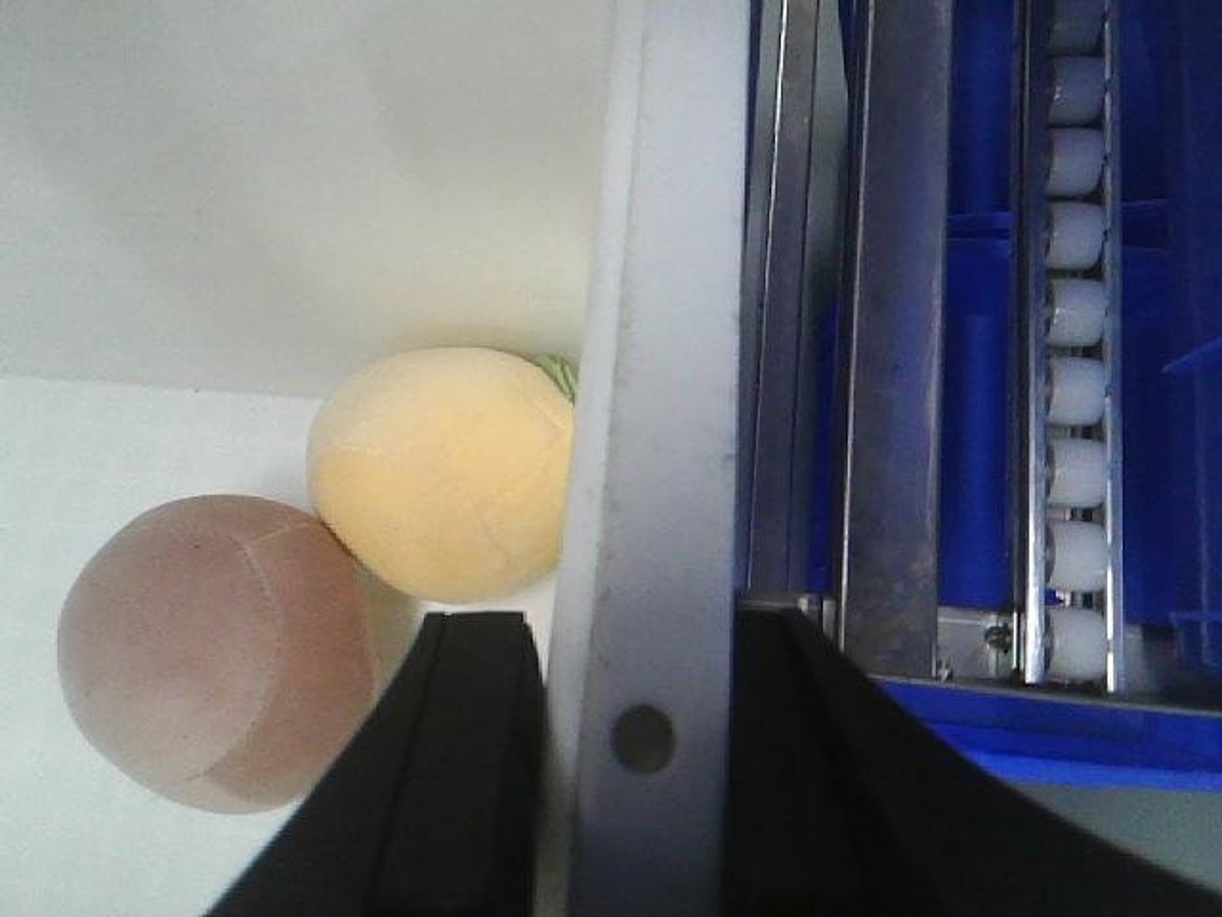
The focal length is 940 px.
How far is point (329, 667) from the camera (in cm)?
26.1
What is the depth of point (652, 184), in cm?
10.3
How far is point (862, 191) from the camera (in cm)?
40.3
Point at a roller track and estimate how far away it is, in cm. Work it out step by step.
Location: (1070, 344)
Opposite edges: (1018, 346), (1118, 345)
Apparent size = √((1118 - 1018)² + (346 - 345)²) = 100 px
Physical size ≈ 4.5 cm
Distance = focal length · physical size / apparent size = 940 · 4.5 / 100 = 42.3 cm
